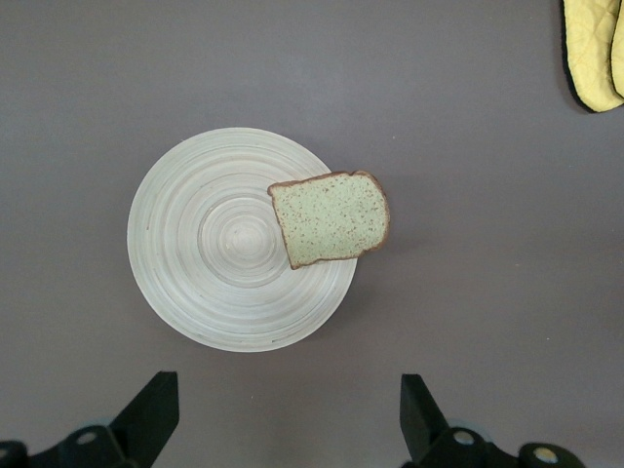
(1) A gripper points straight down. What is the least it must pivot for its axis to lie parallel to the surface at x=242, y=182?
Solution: 76 deg.
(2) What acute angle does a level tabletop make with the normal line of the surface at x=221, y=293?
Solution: 79 deg.
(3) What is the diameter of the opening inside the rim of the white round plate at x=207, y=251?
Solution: 277 mm.
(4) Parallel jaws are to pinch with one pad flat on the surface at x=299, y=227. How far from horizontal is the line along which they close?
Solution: 72 deg.
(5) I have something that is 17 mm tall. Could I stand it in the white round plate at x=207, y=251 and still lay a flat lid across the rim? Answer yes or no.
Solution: Yes.
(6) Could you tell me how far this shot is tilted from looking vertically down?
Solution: 10 deg.
